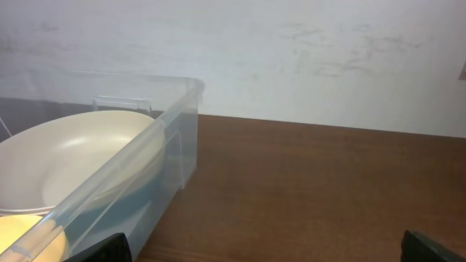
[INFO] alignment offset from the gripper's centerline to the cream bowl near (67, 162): left by 27.1cm / down by 10.2cm
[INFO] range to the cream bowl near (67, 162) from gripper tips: 38.9cm
